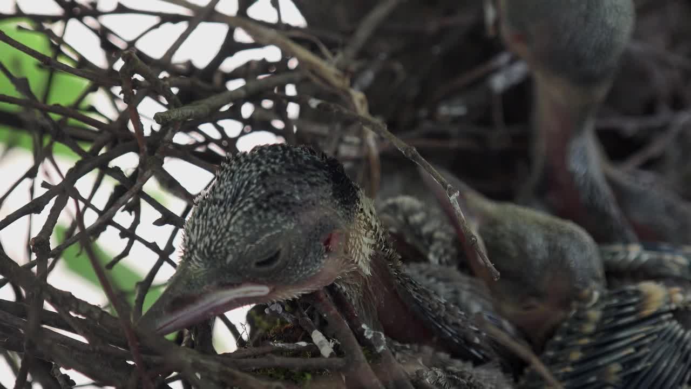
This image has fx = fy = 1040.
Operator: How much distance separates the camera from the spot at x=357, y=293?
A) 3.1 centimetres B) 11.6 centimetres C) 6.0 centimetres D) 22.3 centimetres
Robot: D) 22.3 centimetres
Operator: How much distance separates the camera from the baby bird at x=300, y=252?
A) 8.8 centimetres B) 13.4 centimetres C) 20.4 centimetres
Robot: C) 20.4 centimetres
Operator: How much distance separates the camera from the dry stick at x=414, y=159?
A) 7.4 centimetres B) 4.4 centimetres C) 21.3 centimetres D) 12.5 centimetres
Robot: C) 21.3 centimetres
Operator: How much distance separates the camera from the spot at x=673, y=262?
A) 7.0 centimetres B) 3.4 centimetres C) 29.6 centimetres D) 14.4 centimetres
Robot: C) 29.6 centimetres
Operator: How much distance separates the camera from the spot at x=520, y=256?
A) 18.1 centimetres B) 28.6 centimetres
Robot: B) 28.6 centimetres
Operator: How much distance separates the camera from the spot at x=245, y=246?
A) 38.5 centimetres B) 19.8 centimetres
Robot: B) 19.8 centimetres
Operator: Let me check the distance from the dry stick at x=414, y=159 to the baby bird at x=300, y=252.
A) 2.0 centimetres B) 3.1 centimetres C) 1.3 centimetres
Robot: B) 3.1 centimetres
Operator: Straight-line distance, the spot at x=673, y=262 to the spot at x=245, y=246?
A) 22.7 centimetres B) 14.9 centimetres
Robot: B) 14.9 centimetres
